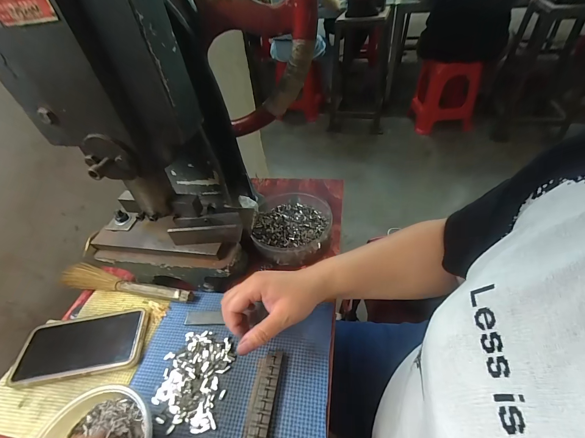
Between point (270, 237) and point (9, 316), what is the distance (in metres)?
0.473

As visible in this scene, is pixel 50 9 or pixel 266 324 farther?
pixel 266 324

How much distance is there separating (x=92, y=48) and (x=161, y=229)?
0.232 metres

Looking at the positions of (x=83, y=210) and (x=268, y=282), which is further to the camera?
(x=83, y=210)

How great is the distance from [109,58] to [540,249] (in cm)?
36.7

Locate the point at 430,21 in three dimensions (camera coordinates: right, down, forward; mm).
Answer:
(1000, -1435, 2049)

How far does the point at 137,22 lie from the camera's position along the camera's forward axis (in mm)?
221

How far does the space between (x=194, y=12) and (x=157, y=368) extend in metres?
0.459

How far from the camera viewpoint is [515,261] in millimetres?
209

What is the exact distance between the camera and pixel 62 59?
23.6cm

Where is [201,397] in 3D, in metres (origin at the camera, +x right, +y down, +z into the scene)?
(-0.100, 0.197, 0.311)

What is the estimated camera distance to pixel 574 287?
175 millimetres

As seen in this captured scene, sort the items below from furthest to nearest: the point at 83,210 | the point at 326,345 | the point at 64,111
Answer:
the point at 83,210
the point at 326,345
the point at 64,111

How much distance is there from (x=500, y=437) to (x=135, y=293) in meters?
0.443

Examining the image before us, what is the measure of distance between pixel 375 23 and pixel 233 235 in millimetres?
2213

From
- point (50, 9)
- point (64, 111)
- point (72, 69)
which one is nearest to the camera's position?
point (50, 9)

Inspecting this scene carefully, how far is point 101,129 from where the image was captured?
0.920ft

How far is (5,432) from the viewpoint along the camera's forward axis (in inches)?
12.46

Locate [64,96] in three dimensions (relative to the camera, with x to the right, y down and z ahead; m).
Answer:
(-0.211, -0.114, 0.262)

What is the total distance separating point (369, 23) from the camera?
1917mm

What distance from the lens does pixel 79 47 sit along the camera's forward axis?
227 millimetres

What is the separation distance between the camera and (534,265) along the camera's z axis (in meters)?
0.196
